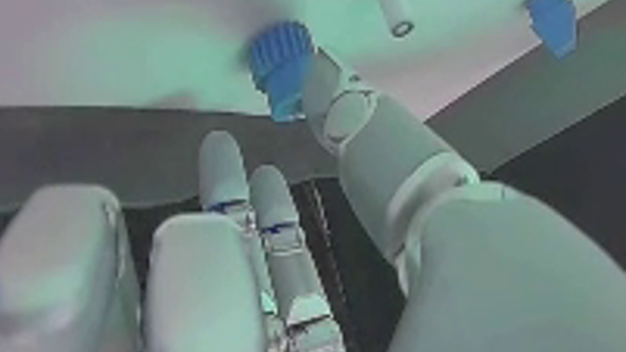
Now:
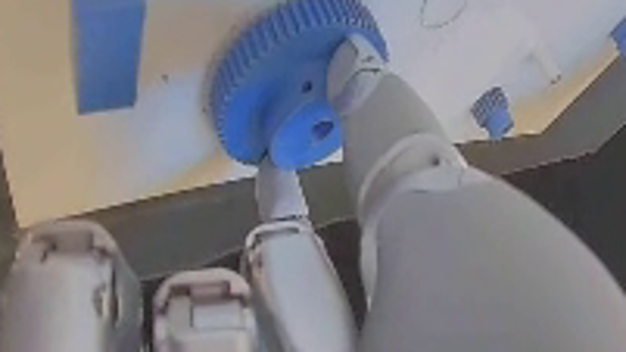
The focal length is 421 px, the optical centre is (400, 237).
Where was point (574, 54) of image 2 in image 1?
[465, 11]
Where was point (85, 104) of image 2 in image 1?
moved
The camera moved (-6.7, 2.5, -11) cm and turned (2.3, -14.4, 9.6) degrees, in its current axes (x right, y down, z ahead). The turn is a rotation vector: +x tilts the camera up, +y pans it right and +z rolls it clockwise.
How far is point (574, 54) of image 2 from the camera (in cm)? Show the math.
Same point in image 1: (465, 11)
Lens distortion: too large to triangulate
Depth ≈ 27.4 cm
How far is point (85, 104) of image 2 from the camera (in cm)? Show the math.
Same point in image 1: it moved, so can't triangulate
Depth ≈ 6.0 cm
